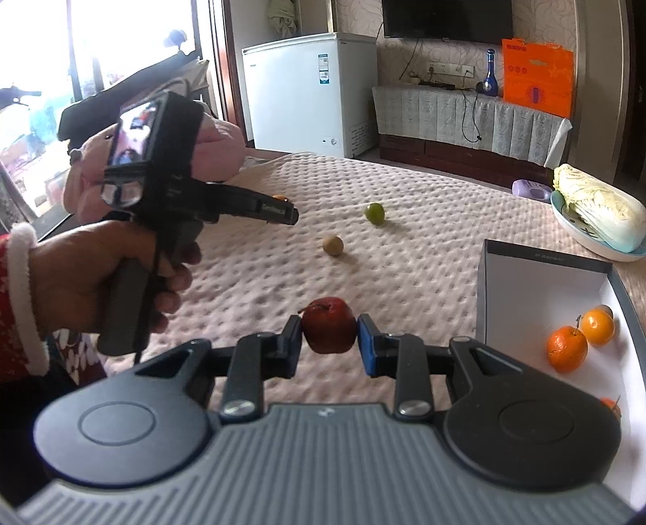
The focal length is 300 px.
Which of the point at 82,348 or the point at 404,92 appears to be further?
the point at 404,92

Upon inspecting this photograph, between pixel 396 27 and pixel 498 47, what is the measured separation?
0.727 m

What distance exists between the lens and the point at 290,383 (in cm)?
21.7

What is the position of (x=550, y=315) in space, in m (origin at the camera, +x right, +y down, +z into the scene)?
(0.220, 0.066, 0.232)

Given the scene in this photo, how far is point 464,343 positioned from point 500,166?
1.756 m

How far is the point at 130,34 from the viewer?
1.341m

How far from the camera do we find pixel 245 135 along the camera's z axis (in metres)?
2.304

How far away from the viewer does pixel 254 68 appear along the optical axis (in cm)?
181.0

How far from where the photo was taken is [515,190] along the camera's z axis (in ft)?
4.521

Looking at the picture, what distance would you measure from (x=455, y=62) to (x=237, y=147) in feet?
6.103

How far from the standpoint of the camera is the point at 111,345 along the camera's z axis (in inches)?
6.29

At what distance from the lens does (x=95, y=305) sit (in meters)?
0.161

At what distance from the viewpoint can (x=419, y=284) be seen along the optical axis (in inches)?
11.76

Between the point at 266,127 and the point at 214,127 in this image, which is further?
the point at 266,127

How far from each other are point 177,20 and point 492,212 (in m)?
2.392

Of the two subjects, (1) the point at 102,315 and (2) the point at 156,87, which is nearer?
(1) the point at 102,315

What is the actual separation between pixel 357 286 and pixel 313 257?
71 millimetres

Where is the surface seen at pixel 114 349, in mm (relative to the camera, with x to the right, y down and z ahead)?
(-149, 71, 162)

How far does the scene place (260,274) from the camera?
0.331 m

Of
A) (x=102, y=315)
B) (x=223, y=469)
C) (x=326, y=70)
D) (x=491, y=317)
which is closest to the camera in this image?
(x=223, y=469)

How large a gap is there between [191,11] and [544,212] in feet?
8.119

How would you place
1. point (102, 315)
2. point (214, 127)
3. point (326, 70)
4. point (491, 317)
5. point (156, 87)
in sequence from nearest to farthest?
point (102, 315) < point (491, 317) < point (214, 127) < point (156, 87) < point (326, 70)

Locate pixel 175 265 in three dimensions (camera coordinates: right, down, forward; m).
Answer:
(-0.119, 0.014, 0.212)
